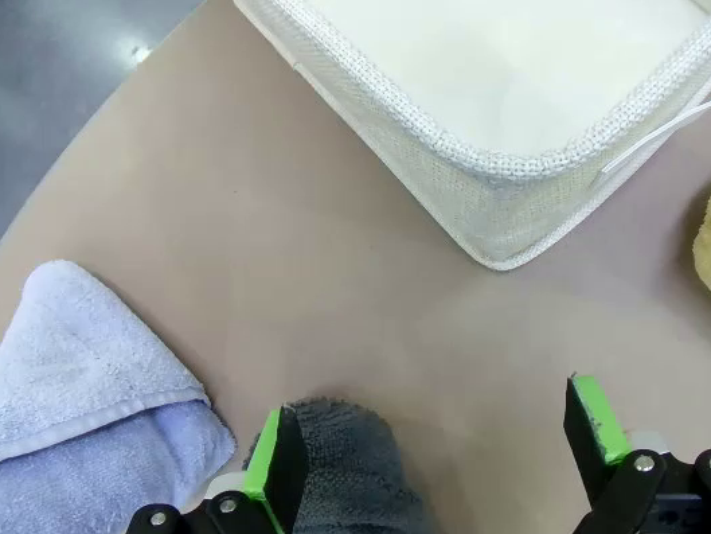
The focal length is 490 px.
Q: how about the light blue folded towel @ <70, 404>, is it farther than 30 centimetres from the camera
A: No.
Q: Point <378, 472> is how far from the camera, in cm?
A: 19.8 centimetres from the camera.
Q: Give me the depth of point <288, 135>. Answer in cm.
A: 27.5 centimetres from the camera.
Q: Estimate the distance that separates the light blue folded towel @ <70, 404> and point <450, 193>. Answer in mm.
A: It comes to 190 millimetres.
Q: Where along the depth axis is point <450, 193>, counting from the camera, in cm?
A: Point <450, 193> sits about 15.4 centimetres away.
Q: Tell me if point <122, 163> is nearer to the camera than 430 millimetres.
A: Yes.
